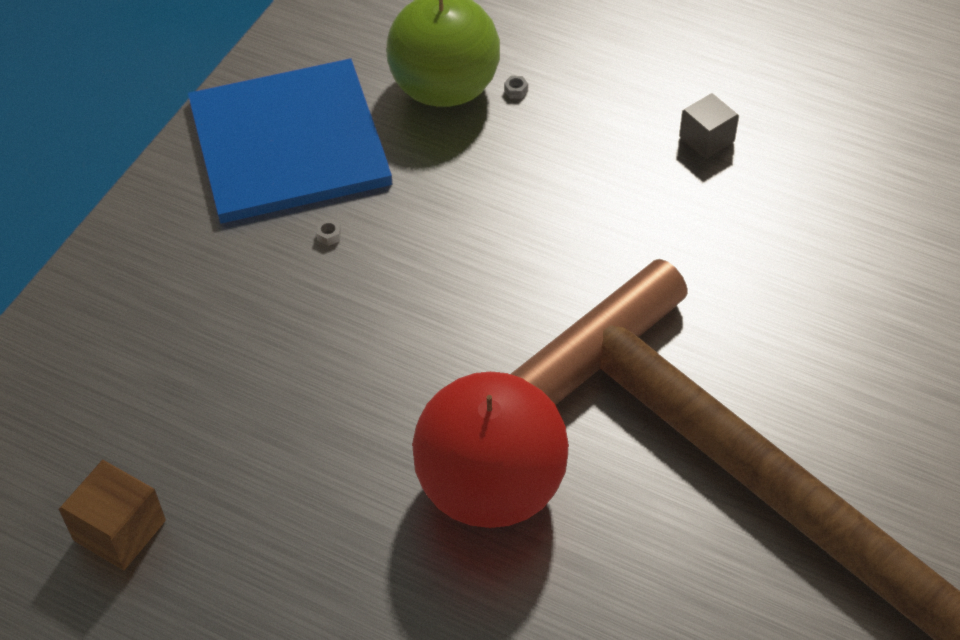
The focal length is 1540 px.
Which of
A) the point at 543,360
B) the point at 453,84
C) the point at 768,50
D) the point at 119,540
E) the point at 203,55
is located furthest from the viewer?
the point at 203,55

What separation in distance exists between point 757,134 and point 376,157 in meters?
0.226

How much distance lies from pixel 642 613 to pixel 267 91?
1.309ft

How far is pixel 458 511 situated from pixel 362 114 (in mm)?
294

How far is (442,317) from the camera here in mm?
832

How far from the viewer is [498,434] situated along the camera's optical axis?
0.706m

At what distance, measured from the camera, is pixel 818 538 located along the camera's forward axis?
0.730 m

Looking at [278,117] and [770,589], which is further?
[278,117]

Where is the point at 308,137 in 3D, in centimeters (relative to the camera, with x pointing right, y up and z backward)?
(-10.1, 10.7, -90.4)

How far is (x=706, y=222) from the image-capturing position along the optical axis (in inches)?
34.24

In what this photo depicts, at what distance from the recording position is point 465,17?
88.7cm

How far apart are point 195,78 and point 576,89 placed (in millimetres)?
1161

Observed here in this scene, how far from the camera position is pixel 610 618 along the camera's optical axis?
2.374 feet

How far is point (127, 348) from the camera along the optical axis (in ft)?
2.702

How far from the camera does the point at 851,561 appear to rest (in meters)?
0.721

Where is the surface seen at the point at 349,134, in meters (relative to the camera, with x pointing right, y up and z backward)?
(-0.077, 0.109, -0.905)

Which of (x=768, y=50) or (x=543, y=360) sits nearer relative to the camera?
(x=543, y=360)
